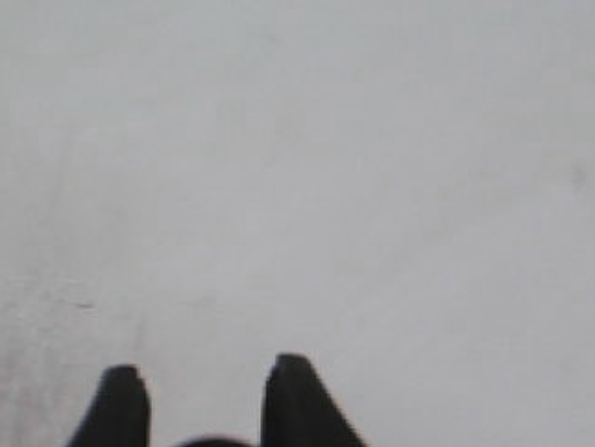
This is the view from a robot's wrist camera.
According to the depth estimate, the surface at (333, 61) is 34.4cm from the camera.
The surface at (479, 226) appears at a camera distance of 29.9cm.
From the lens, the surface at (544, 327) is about 28.0cm away.
